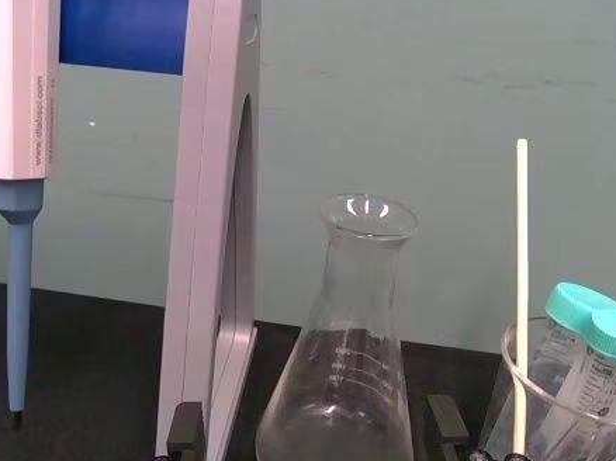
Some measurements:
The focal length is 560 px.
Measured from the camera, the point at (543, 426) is two hundred thirty-eight millimetres away.
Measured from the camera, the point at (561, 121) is five hundred eighty-four millimetres away.
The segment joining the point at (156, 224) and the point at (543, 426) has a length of five hundred forty-nine millimetres.
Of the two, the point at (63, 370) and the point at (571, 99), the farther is the point at (571, 99).
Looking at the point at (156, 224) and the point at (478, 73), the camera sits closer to the point at (478, 73).
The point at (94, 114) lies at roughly six hundred forty millimetres from the camera.
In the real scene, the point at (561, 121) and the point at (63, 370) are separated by five hundred twenty-three millimetres, point to point.
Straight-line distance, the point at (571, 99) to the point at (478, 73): ninety-eight millimetres.
